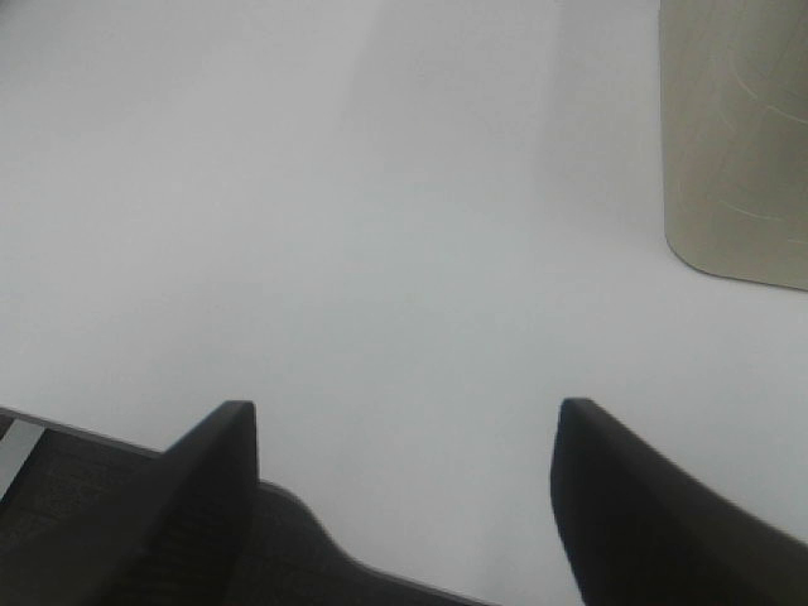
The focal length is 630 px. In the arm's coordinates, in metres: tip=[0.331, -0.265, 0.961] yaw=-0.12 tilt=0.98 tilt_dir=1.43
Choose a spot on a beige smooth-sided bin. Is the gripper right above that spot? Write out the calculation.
Beige smooth-sided bin: pixel (734, 57)
Going straight down, the gripper lands: below the picture
Gap right in the picture ≈ 0.156 m
Gap up in the picture ≈ 0.203 m
Picture right, in the arm's axes = (cos(yaw), sin(yaw)) = (cos(-0.12), sin(-0.12)) = (0.993, -0.120)
Picture up, in the arm's axes = (-sin(yaw), cos(yaw)) = (0.120, 0.993)
Move = gap right × picture right + gap up × picture up = 0.156 × (0.993, -0.120) + 0.203 × (0.120, 0.993) = (0.179, 0.183) m
New position = tip + move = (0.331, -0.265) + (0.179, 0.183) = (0.510, -0.082) m
Distance to move = √(0.179² + 0.183²) = 0.256 m
Lined up (within 0.02 m)? 0.256 ≥ 0.02, so no
